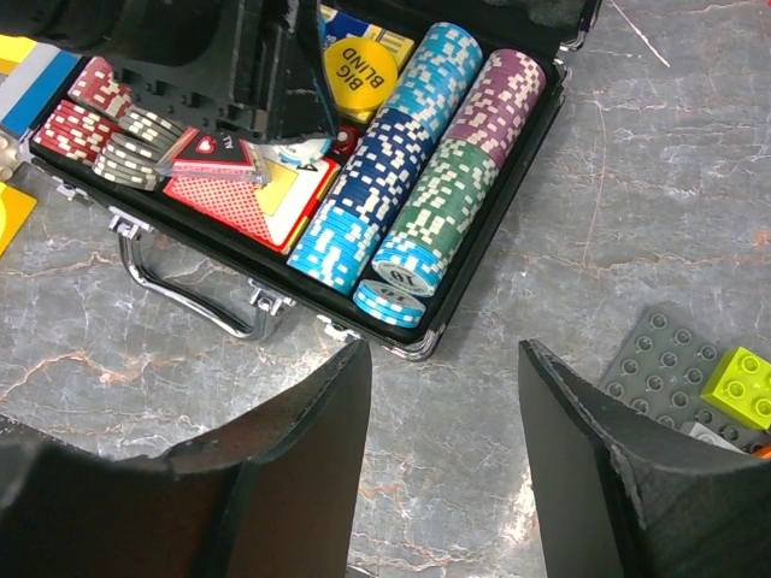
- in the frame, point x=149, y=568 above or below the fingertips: below
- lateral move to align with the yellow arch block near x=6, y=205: 28.9 cm to the left
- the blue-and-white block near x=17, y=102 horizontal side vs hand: left
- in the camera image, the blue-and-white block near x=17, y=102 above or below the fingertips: above
